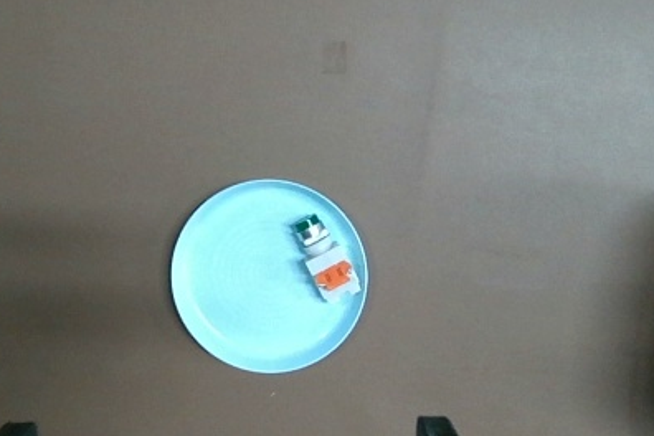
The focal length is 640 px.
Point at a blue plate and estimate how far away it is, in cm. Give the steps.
Position in the image: (270, 273)
Edge pixels: (170, 277), (369, 277)
Size in pixels = 369 - 170 = 199 px
Physical size ≈ 18.7 cm
Distance = focal length · physical size / size in pixels = 640 · 18.7 / 199 = 60.1 cm
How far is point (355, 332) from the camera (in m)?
0.616
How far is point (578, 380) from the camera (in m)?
0.608
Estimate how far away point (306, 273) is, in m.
0.613
